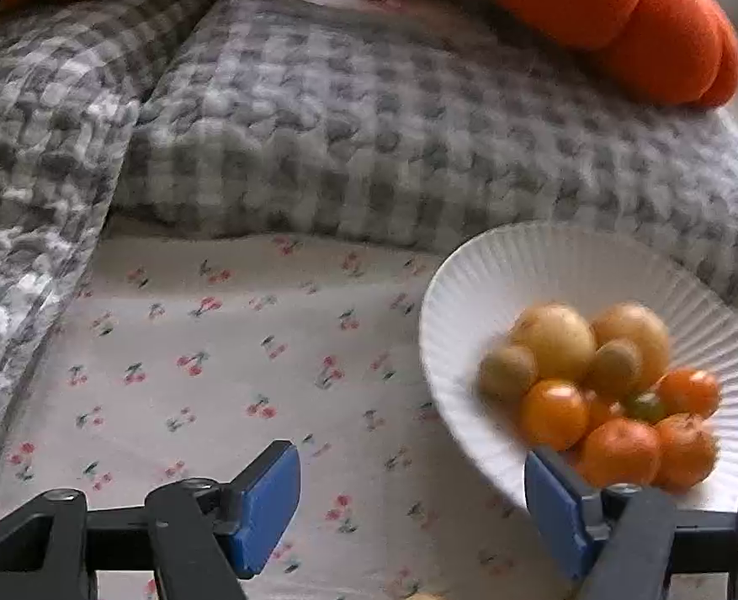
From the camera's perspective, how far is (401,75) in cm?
41.1

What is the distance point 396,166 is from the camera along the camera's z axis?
37.1cm

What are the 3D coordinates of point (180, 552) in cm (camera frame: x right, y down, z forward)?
(-2.7, 3.5, 8.1)

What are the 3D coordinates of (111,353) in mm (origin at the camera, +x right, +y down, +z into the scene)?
(-134, 27, 307)

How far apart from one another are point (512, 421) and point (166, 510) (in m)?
0.225

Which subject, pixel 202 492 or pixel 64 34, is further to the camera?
pixel 64 34

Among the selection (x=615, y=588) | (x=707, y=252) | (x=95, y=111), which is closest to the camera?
(x=615, y=588)

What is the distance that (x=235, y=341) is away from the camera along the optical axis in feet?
1.066

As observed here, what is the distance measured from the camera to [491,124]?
396mm

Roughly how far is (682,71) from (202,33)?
374 millimetres

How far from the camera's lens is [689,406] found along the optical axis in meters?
0.297

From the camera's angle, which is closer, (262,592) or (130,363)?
(262,592)

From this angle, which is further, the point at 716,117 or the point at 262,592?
the point at 716,117

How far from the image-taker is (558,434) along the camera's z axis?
0.278 m

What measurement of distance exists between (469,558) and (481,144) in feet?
0.811

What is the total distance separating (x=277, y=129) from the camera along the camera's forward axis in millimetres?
358

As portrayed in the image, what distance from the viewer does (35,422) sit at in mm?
272

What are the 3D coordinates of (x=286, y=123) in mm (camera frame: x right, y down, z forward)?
(-50, -104, 361)

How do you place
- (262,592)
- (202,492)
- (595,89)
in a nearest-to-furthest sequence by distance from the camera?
(202,492), (262,592), (595,89)

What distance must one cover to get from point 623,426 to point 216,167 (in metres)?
0.259

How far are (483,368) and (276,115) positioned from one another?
19.1cm

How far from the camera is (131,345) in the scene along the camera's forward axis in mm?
312

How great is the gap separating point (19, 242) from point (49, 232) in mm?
18
